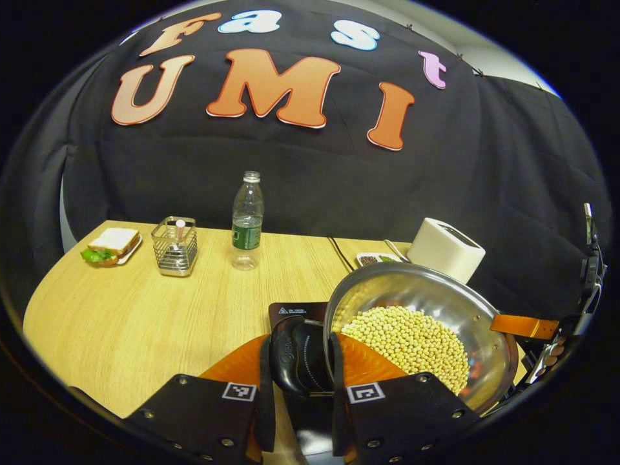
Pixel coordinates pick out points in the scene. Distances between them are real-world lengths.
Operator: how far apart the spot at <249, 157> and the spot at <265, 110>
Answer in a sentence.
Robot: It's about 17.3 centimetres.
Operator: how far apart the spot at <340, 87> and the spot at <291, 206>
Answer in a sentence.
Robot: It's about 48.5 centimetres.
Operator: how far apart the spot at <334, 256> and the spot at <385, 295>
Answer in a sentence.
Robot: It's about 29.3 centimetres.
